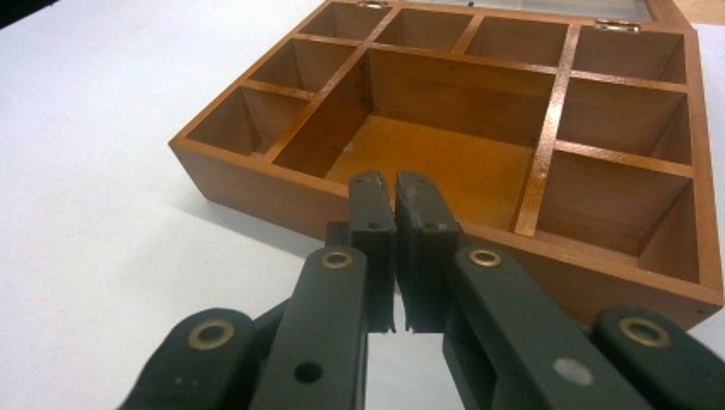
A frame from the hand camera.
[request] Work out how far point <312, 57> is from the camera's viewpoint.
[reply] 276 mm
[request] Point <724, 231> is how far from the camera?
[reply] 199 mm
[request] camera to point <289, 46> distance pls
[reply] 274 mm
